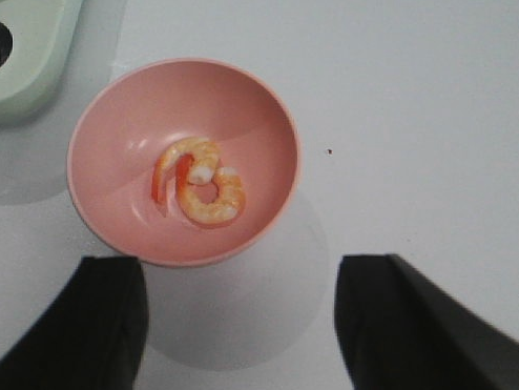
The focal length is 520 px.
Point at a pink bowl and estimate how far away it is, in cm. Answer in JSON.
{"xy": [167, 101], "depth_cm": 34.2}
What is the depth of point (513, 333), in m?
0.31
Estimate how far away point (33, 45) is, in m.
0.34
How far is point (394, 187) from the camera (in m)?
0.35
